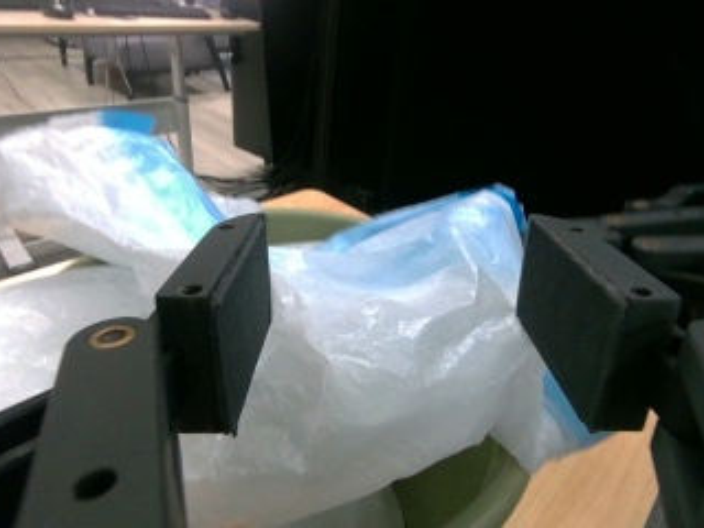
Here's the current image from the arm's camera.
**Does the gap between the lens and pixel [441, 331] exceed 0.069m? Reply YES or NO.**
YES

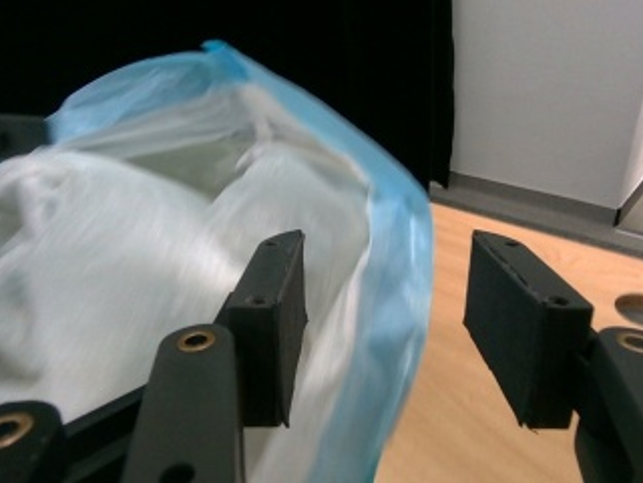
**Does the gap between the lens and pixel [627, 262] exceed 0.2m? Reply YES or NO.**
YES

